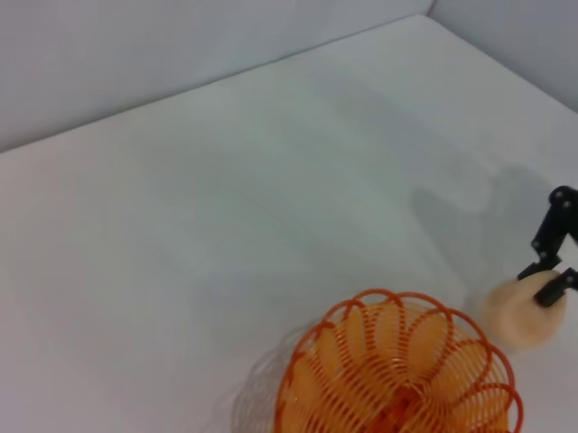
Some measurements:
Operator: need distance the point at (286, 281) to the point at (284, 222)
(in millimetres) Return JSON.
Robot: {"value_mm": 60}
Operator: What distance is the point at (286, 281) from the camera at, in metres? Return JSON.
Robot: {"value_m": 0.405}
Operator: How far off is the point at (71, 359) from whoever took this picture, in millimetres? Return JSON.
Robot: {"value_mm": 313}
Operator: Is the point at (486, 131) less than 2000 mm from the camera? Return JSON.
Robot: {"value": true}
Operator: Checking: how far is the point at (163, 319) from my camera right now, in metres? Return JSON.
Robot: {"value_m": 0.349}
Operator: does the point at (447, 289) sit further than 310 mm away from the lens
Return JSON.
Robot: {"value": true}
